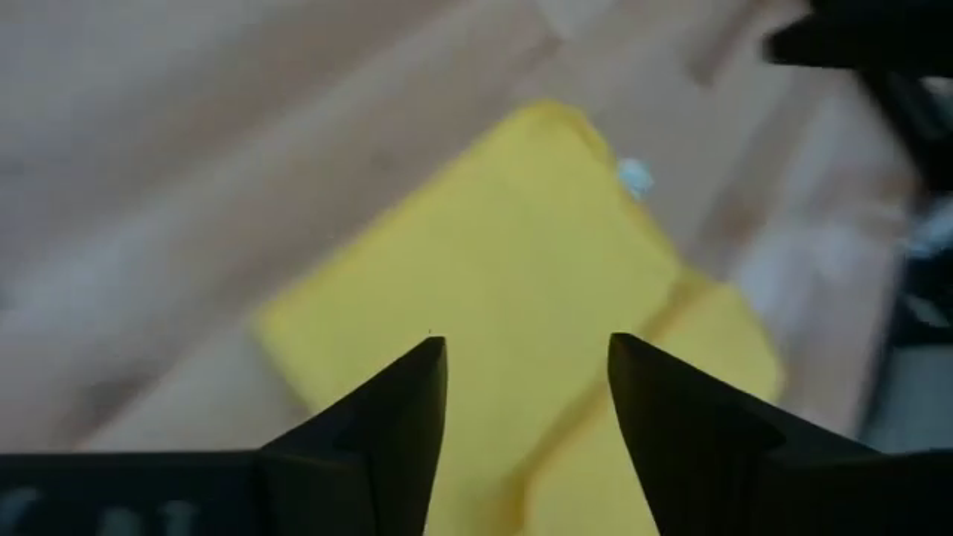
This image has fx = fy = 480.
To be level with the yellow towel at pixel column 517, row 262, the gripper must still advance 118mm.
